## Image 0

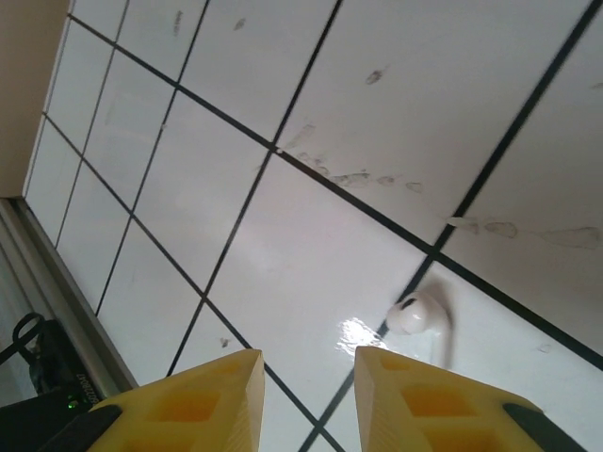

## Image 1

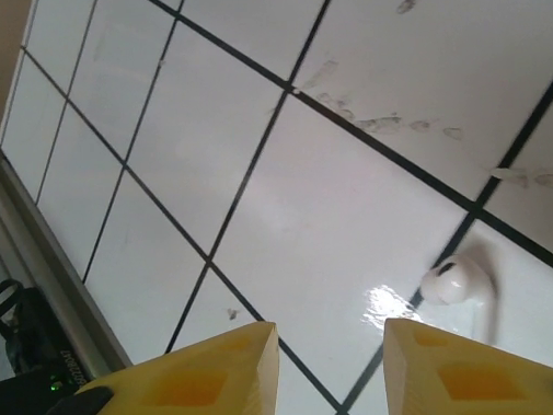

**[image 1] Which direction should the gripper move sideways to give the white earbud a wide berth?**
left

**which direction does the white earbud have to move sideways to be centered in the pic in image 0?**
left

